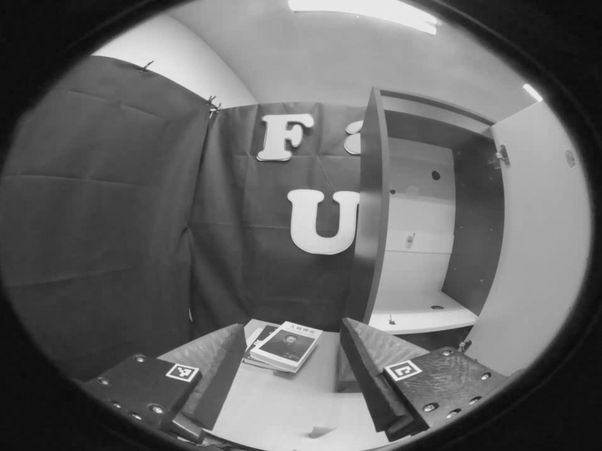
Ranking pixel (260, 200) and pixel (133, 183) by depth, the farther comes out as pixel (260, 200).
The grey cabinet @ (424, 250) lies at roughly 0.632 meters from the camera.
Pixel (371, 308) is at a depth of 0.374 meters.
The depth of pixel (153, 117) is 0.630 meters.
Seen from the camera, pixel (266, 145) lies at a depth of 0.983 meters.
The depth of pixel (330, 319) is 0.897 meters.
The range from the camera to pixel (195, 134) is 0.904 meters.
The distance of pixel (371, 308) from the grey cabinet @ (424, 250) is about 0.411 meters.
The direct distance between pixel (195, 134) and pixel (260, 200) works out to 0.597 meters.
